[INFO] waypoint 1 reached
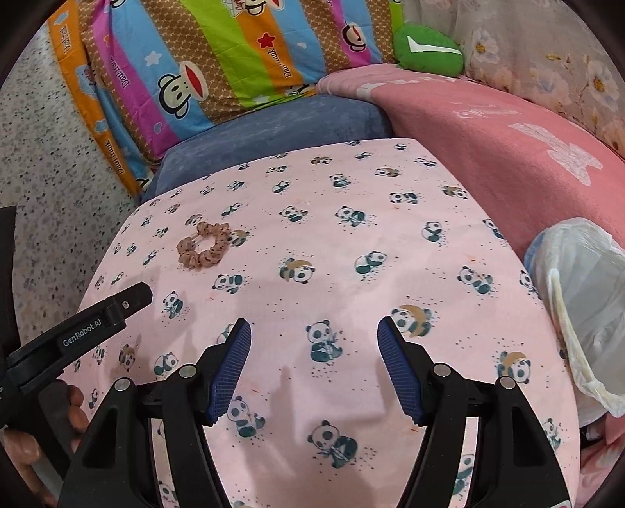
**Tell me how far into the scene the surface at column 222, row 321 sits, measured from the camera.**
~214 millimeters

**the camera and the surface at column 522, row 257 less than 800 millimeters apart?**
yep

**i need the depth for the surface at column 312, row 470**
~120 millimeters

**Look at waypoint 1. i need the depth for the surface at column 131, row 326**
~231 millimeters

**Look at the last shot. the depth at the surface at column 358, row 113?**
~615 millimeters

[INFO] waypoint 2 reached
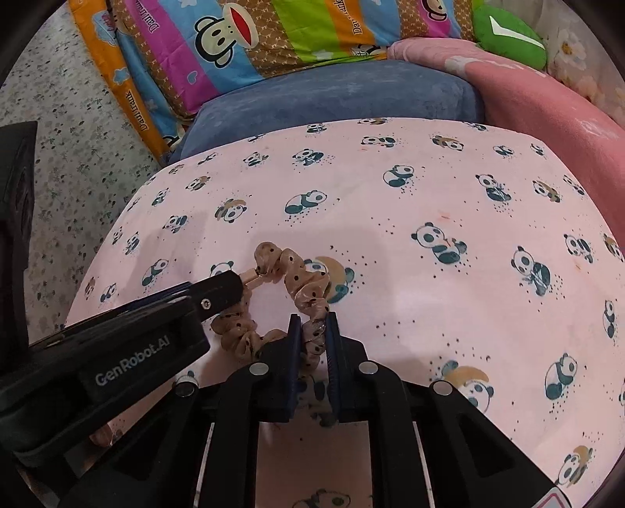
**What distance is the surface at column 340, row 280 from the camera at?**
~139 millimeters

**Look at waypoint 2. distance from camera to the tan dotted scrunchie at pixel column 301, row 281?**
~133 millimeters

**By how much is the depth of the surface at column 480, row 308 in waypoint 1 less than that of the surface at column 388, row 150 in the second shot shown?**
37 millimeters

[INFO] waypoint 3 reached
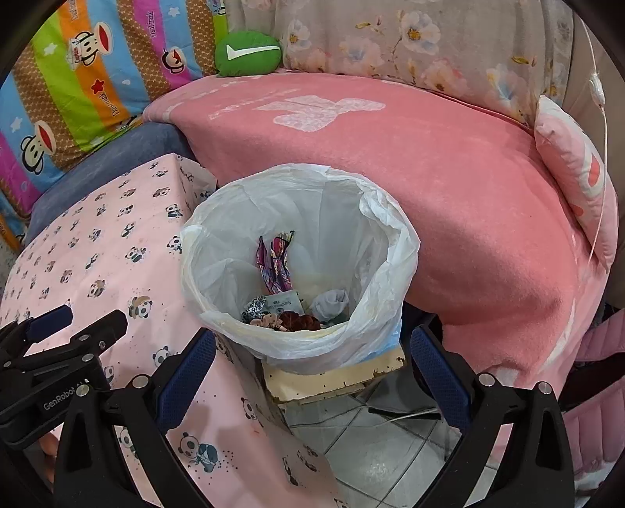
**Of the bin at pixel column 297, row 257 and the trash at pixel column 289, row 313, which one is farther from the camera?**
the bin

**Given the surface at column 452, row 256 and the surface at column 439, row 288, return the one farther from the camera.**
the surface at column 439, row 288

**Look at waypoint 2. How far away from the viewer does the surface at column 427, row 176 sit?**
~175 millimeters

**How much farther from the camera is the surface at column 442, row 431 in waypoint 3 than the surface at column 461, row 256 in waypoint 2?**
538 millimeters

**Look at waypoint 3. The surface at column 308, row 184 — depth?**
~329 millimeters

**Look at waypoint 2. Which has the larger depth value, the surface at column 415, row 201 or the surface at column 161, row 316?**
the surface at column 415, row 201

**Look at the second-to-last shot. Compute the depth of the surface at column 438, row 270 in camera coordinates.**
~128 millimeters

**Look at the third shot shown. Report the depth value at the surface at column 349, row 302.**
~402 millimeters

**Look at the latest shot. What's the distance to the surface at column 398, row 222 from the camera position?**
~247 millimeters

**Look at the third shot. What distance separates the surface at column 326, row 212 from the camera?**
~356 millimeters

